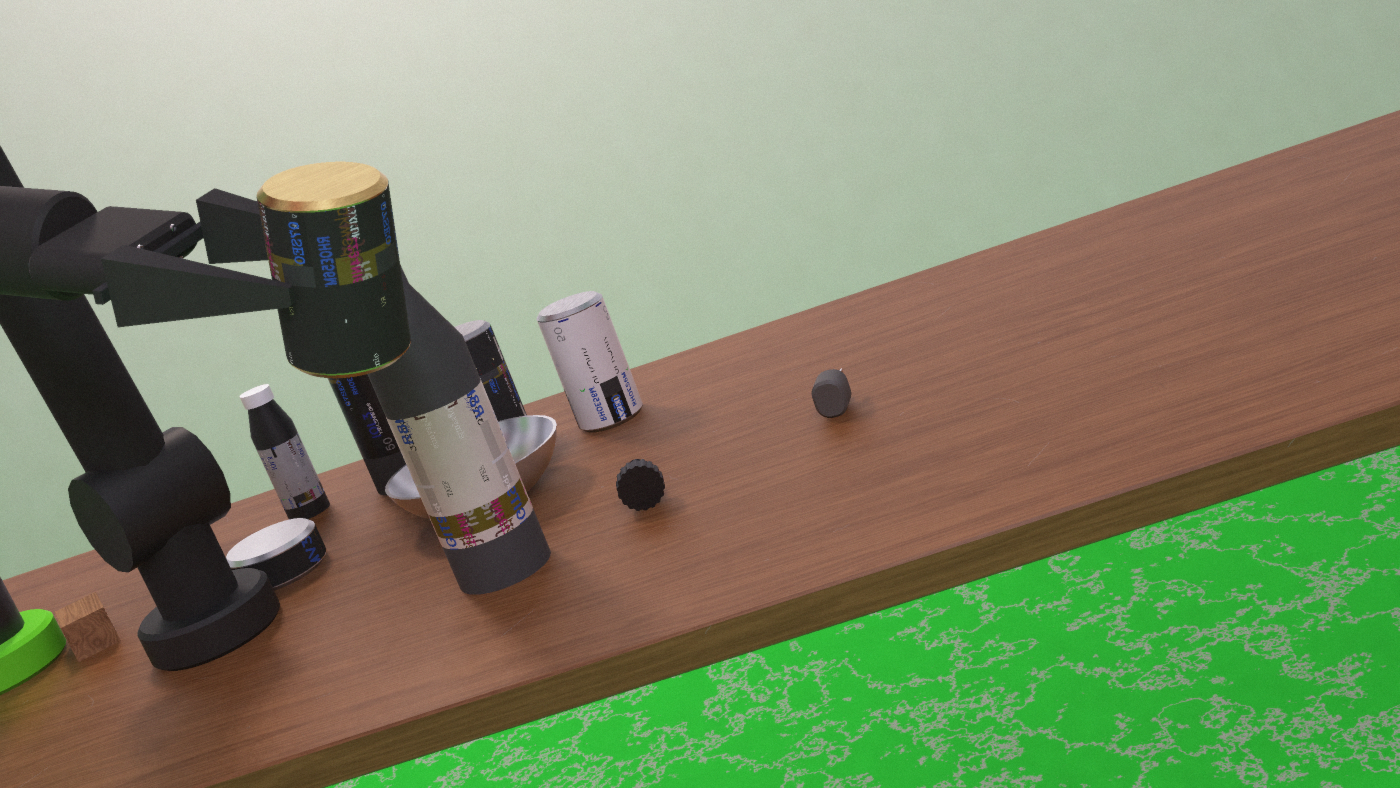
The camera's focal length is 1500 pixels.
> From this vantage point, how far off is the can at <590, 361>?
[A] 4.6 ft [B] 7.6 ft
A
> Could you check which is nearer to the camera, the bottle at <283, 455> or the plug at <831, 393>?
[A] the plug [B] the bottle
A
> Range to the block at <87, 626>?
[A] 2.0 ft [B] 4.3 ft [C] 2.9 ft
B
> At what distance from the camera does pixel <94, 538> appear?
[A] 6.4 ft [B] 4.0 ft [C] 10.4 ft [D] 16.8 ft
B
